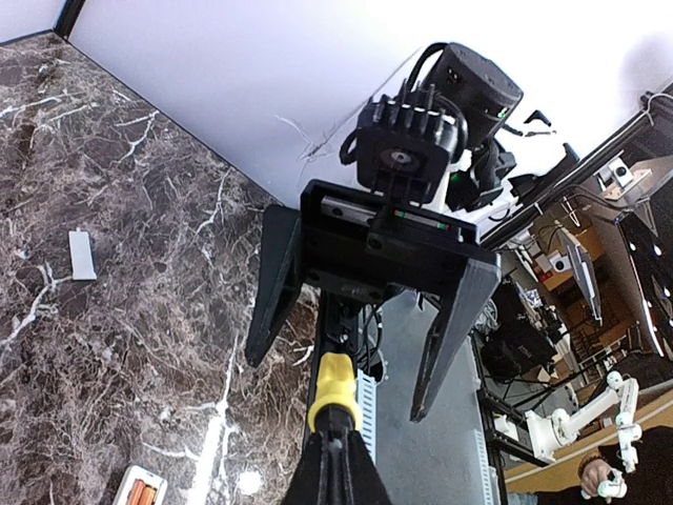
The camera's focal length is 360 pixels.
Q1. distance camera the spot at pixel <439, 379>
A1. about 150 mm

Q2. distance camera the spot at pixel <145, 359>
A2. about 322 mm

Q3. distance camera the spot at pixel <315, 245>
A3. about 216 mm

